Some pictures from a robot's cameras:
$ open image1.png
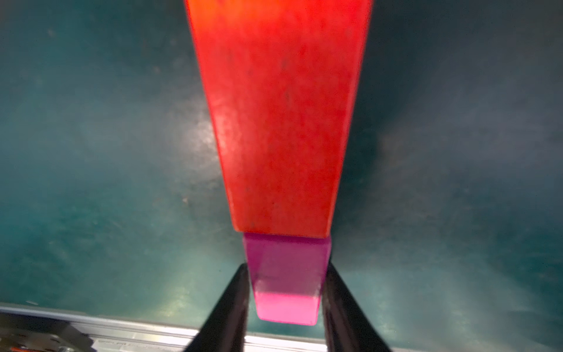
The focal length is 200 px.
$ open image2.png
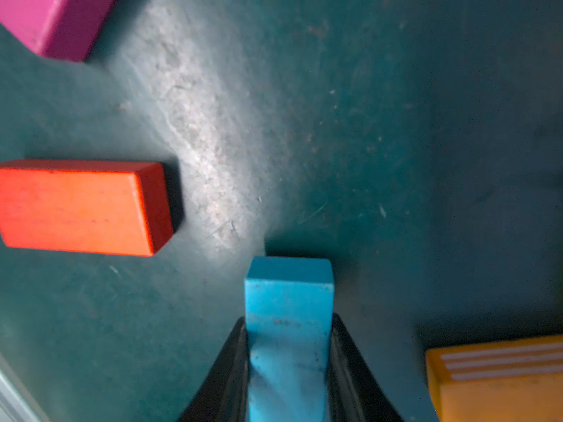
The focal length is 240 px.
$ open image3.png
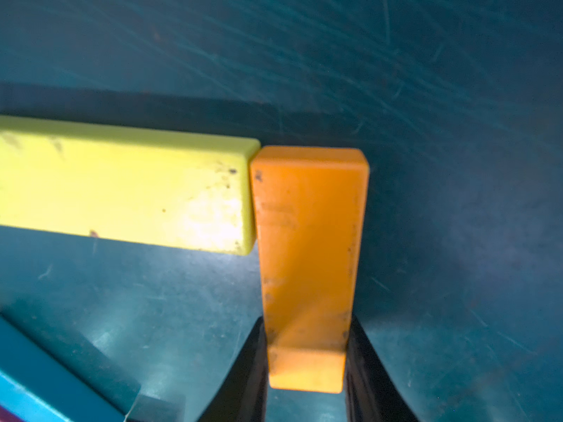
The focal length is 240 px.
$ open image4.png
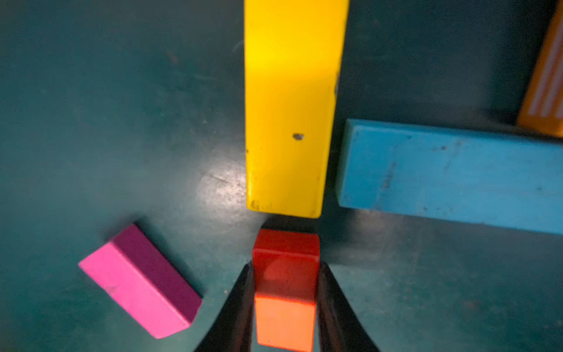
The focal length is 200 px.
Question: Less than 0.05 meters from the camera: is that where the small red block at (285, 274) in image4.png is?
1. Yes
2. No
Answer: 2.

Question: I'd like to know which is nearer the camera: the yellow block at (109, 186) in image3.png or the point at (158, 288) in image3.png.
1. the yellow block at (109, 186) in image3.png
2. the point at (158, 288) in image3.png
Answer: 1.

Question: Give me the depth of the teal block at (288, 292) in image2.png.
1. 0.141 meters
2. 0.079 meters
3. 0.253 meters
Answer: 2.

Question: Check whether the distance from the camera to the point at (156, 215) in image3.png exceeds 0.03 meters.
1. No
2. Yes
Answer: 2.

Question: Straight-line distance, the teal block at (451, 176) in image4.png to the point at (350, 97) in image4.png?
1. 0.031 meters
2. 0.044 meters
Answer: 2.

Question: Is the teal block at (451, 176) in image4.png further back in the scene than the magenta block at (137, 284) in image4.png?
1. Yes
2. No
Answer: 2.

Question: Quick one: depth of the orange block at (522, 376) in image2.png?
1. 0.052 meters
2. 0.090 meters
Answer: 2.

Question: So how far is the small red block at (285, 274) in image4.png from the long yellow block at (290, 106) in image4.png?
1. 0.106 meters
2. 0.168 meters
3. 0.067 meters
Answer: 3.

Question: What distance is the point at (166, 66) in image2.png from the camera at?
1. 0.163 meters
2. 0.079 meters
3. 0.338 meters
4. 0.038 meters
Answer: 2.

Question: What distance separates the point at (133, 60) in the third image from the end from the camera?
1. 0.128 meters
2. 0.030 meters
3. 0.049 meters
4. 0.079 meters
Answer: 4.

